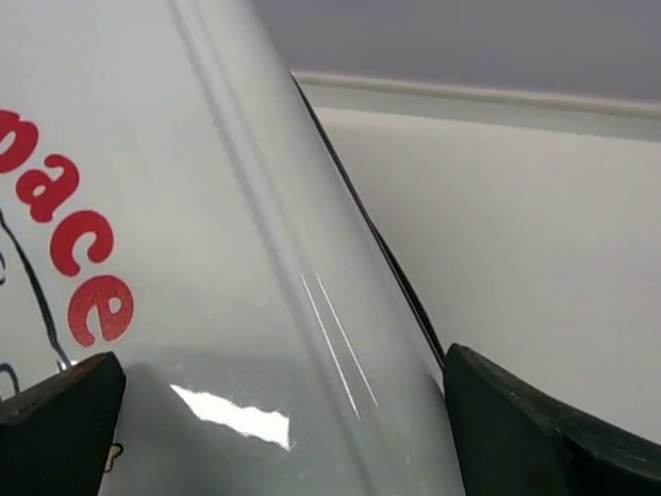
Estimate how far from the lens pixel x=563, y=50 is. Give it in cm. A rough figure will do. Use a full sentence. Pixel x=563, y=50 lies at roughly 37 cm from the camera.
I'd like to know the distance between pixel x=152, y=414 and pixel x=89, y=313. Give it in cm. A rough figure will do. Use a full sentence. The distance from pixel x=152, y=414 to pixel x=89, y=313 is 3 cm.
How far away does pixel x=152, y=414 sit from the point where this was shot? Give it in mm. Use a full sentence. In this image, the depth of pixel x=152, y=414 is roughly 141 mm.
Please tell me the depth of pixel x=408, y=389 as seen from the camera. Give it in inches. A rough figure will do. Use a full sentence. In camera coordinates, pixel x=408, y=389 has a depth of 5 in.
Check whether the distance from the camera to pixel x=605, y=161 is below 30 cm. no
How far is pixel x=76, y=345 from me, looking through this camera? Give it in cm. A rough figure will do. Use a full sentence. In camera coordinates, pixel x=76, y=345 has a depth of 15 cm.
